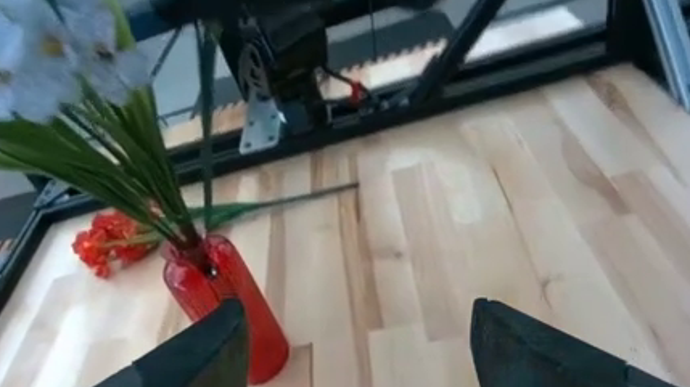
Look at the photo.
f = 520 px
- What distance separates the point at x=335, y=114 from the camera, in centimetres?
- Roughly 63.9 centimetres.
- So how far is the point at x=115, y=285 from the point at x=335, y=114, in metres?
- They're about 0.318 metres apart.
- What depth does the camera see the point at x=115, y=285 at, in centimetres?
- Looks like 52.6 centimetres.
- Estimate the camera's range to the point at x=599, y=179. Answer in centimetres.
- About 45.9 centimetres from the camera.
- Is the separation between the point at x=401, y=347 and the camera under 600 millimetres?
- yep
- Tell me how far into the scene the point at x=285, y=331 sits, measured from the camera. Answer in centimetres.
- Estimated at 41.6 centimetres.
